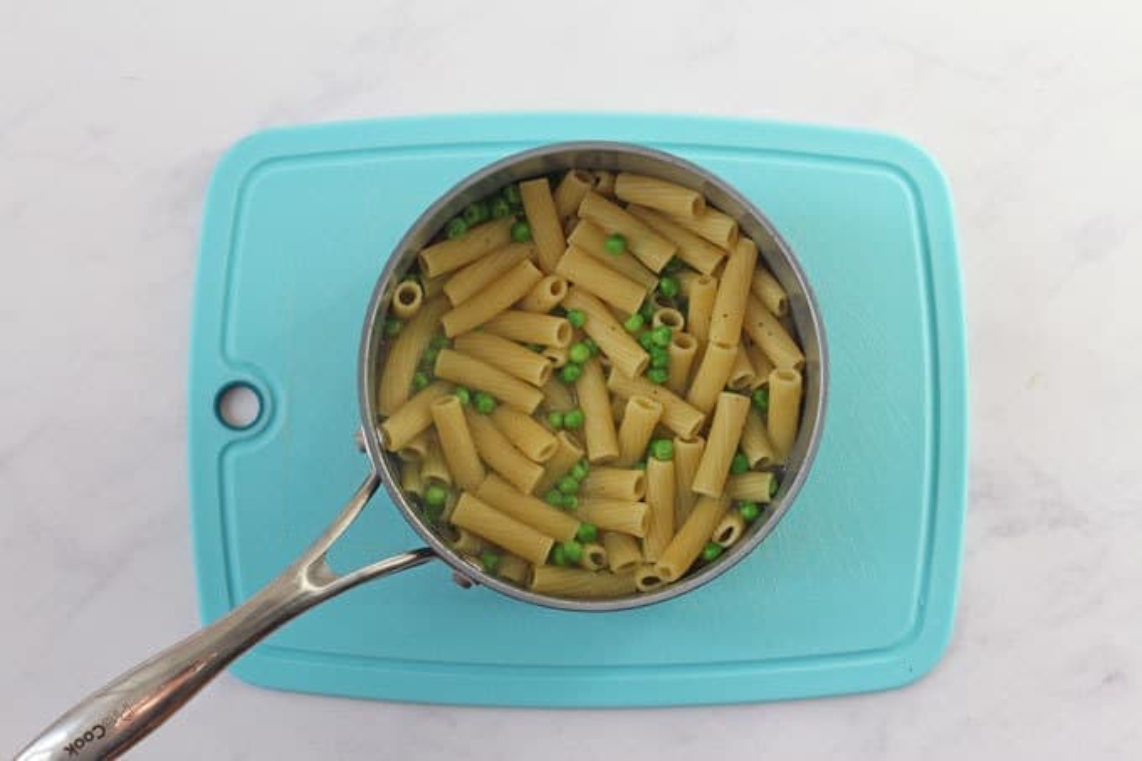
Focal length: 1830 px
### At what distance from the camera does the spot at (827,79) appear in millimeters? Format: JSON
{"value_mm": 889}

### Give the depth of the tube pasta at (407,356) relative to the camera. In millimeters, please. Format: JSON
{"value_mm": 813}

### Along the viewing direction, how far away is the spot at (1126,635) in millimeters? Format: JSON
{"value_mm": 885}

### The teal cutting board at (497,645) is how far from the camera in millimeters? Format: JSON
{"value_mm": 864}

